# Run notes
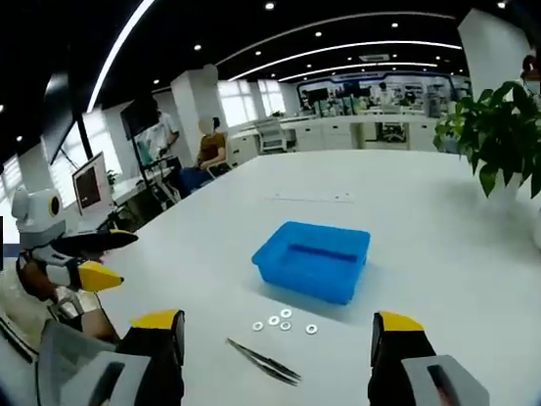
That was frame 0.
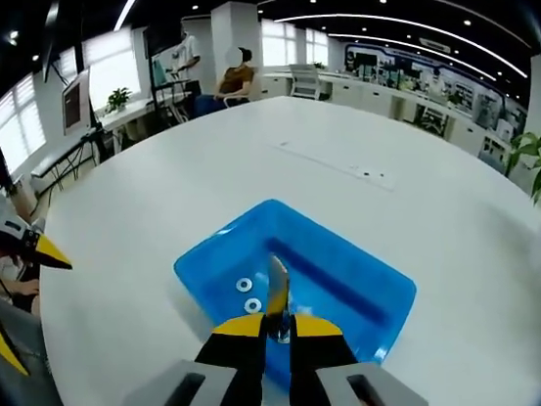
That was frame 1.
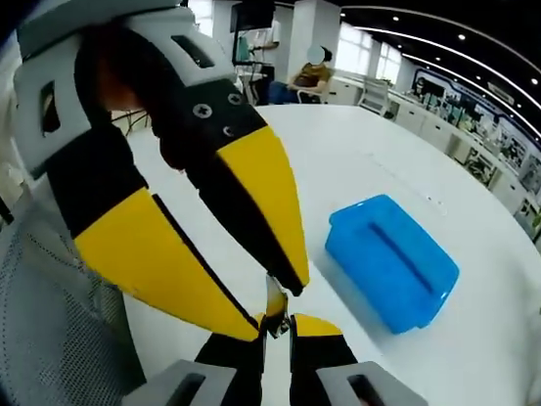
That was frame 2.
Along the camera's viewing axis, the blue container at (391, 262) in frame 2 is 0.242 m out.
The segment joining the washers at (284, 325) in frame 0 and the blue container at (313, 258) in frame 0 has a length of 0.142 m.
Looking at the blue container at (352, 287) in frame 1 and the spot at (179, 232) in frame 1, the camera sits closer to the blue container at (352, 287) in frame 1.
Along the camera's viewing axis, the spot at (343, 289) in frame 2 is 0.217 m out.
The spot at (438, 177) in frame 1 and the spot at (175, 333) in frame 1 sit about 0.538 m from each other.
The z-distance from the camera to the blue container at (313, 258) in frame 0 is 0.363 m.
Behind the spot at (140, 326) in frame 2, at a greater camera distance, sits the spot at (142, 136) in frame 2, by 0.357 m.
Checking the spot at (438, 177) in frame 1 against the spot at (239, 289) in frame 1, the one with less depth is the spot at (239, 289) in frame 1.
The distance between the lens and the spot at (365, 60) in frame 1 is 3.208 m.
